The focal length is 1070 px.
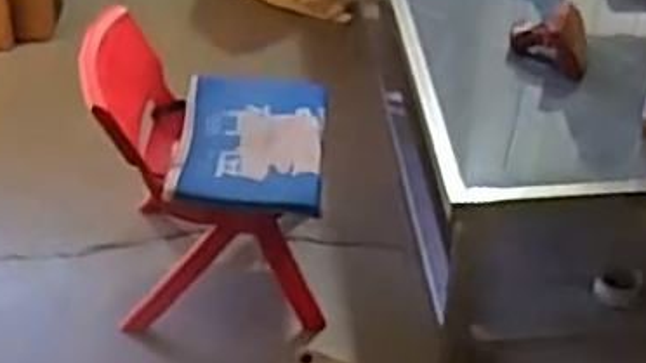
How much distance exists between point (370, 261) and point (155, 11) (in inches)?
39.04

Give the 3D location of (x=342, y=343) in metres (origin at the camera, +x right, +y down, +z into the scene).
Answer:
(0.036, 0.288, 1.905)

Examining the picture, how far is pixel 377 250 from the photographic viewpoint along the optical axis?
81.95 inches

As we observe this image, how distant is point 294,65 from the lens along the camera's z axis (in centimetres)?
253.0

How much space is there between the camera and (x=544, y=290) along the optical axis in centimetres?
200.8

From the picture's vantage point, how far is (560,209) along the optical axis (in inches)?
82.10

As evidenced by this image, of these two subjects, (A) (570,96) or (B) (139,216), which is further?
(B) (139,216)

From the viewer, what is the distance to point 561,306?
6.542ft

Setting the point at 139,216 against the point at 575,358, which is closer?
the point at 575,358

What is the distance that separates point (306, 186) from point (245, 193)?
0.10 m

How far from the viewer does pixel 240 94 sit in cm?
197.6

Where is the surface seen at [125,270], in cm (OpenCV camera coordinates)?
(-38.3, 17.2, 209.5)

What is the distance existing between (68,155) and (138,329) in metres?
0.45

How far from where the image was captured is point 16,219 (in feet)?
7.01

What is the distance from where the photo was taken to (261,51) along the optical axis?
259.6 centimetres

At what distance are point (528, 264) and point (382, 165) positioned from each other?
1.149ft

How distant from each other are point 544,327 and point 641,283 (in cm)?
19.9

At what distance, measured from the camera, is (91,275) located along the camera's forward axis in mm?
2097

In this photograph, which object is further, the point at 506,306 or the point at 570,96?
the point at 506,306

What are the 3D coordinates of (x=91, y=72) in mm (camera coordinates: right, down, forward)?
(-373, -176, 1741)

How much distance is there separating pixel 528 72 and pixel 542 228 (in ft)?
1.12
